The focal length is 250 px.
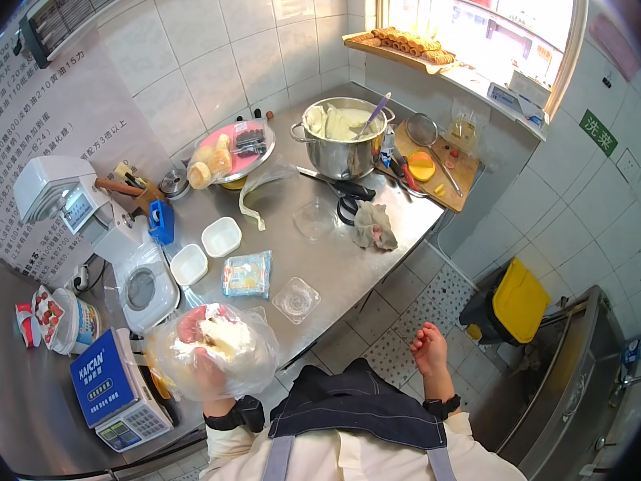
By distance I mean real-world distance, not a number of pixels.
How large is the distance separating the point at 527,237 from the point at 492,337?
555 millimetres

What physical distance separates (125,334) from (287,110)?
110.7cm

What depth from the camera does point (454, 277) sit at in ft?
4.535

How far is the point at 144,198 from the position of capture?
2.195ft

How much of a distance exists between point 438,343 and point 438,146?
72.4cm

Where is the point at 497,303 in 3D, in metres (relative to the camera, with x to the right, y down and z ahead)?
(0.790, 0.274, 0.863)

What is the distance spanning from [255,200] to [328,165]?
10.47 inches

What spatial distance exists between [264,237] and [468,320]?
125.9 cm

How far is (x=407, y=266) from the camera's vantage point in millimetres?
1407

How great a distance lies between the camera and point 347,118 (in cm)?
72.9

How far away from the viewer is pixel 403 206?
76.2 cm

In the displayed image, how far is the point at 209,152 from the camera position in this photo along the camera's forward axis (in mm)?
623

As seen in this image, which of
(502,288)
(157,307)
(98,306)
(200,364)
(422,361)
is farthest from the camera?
(502,288)

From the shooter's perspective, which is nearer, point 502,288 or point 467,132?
point 467,132

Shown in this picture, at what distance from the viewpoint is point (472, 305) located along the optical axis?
4.078 ft

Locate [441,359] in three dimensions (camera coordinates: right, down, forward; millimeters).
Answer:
(238, 229, 397)

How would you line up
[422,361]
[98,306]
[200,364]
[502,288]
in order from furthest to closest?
[502,288] → [98,306] → [422,361] → [200,364]

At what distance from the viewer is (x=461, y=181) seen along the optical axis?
2.435 ft

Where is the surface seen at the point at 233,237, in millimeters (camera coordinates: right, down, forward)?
(-249, -10, 678)

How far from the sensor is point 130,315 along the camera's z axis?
54.7 centimetres

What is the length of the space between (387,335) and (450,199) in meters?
0.846

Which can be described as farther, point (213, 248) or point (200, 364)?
point (213, 248)

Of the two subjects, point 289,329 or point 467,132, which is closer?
point 289,329
